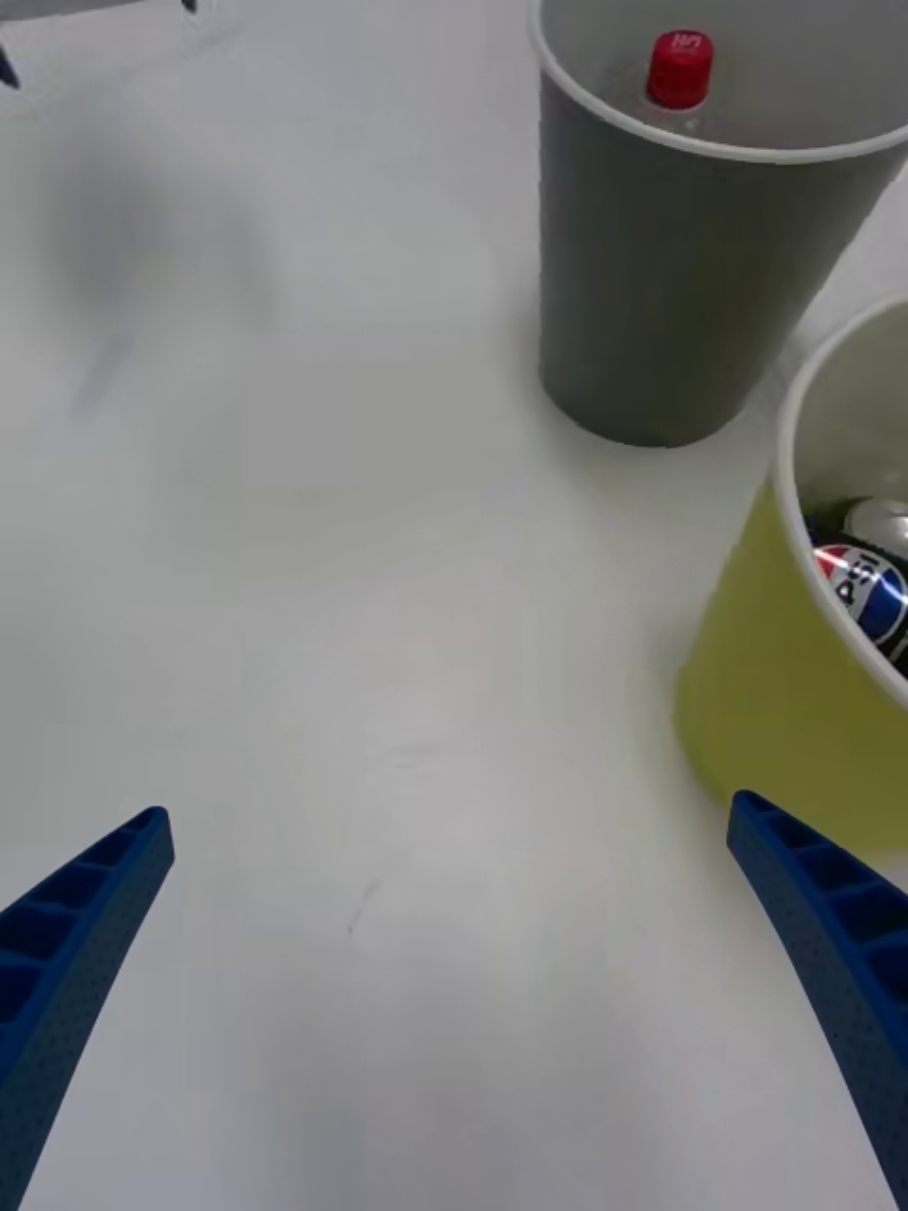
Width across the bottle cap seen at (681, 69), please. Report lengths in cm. Looks like 3.2 cm.
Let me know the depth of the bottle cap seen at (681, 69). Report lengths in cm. I'd say 36.8 cm.
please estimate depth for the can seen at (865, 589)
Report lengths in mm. Approximately 327 mm.
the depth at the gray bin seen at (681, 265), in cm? Maybe 37.1 cm.
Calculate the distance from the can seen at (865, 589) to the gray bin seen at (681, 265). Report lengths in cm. The distance is about 18.3 cm.
